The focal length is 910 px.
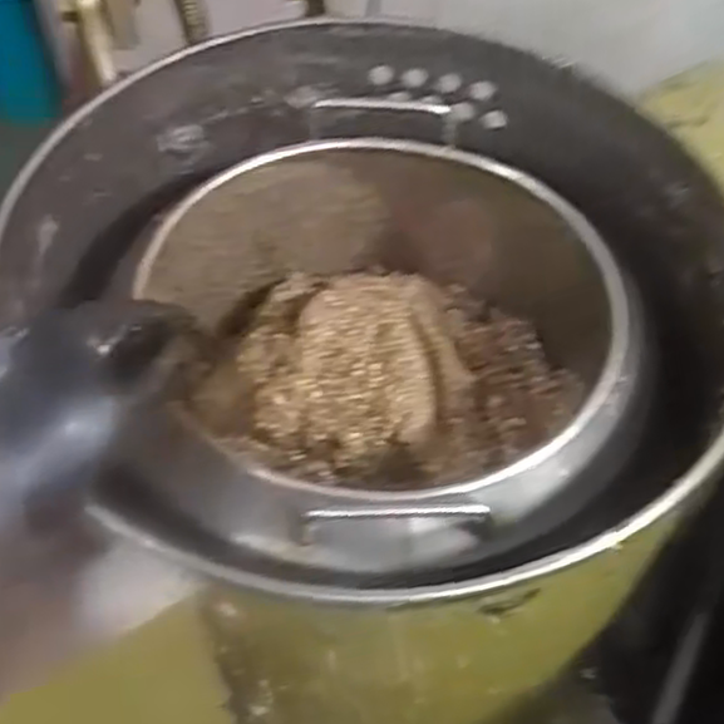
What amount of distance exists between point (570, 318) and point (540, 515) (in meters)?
0.325

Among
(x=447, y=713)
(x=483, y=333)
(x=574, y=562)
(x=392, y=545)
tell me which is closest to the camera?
(x=574, y=562)

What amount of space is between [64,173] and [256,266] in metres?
0.210

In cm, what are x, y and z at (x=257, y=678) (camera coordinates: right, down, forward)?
(-6.5, 19.8, 55.9)

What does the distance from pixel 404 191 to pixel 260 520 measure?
365mm

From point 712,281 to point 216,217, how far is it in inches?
15.36

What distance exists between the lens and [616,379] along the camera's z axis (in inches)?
22.14

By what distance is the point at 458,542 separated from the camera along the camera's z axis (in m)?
0.525

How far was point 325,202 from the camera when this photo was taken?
2.618 feet

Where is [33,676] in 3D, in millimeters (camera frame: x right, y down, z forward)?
(-171, 164, 472)

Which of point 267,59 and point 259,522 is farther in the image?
point 267,59

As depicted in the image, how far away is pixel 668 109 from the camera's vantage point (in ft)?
2.211

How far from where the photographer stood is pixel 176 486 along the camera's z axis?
52.1 cm

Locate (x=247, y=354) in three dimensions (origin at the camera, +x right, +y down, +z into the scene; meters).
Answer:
(-0.093, -0.006, 0.756)

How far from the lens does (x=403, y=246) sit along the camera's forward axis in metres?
0.833

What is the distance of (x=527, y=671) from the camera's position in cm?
57.7

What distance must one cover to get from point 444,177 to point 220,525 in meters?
0.381

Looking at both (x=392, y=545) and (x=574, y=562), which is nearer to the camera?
(x=574, y=562)

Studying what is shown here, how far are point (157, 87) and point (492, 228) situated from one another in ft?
0.977

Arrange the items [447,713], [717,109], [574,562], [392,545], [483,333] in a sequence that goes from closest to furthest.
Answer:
[574,562], [392,545], [447,713], [717,109], [483,333]

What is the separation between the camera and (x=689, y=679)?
1.194 metres

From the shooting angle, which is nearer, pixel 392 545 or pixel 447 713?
pixel 392 545

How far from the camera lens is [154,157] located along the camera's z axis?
734mm
